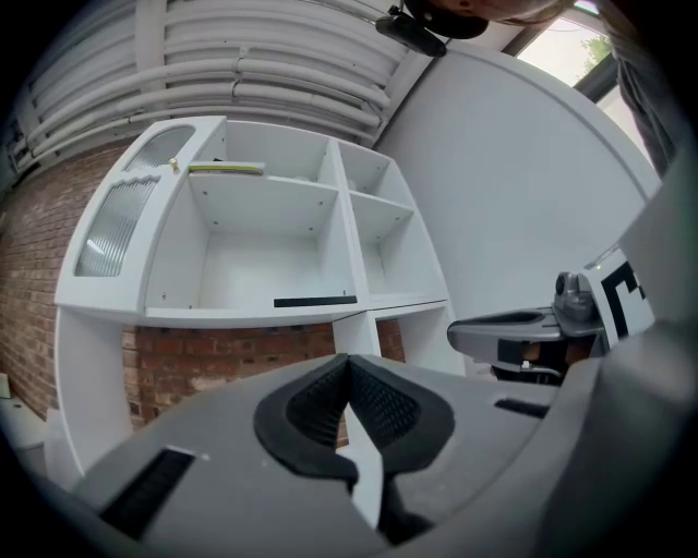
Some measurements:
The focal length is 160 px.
Which sits in front relative to the camera, the point at (447, 158) or the thin yellow-green stick at (224, 167)?

The thin yellow-green stick at (224, 167).

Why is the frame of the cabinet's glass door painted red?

The frame of the glass door is white, not red.

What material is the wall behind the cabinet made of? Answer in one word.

Brick

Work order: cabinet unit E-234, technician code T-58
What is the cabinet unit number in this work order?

E-234

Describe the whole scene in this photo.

A wide fisheye view shows a white cabinet with open compartments and a glass-panelled door standing in front of a brick wall. White pipes run overhead, and a plain pale panel stands to the right. A grey gripper with black jaws fills the bottom of the view, and part of another gripper is visible on the right.

